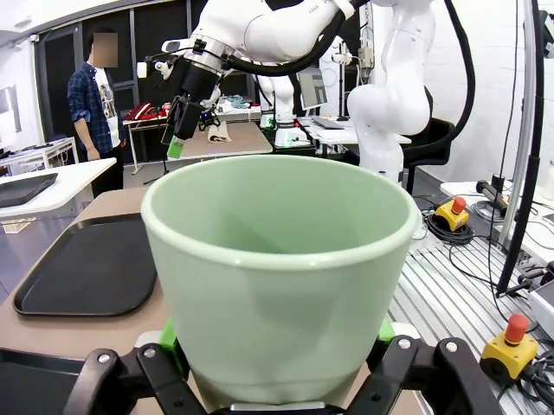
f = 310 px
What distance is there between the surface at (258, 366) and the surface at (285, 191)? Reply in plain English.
Around 7.7 centimeters.
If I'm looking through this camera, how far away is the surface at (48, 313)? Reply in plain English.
Roughly 36.3 centimeters.
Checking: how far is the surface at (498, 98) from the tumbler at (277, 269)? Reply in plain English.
~294.7 centimeters
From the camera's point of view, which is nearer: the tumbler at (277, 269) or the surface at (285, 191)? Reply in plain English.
The tumbler at (277, 269) is in front.
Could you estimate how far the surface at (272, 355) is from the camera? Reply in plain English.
Roughly 7.5 centimeters.
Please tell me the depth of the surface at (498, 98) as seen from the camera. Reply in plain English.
208.2 centimeters, roughly.
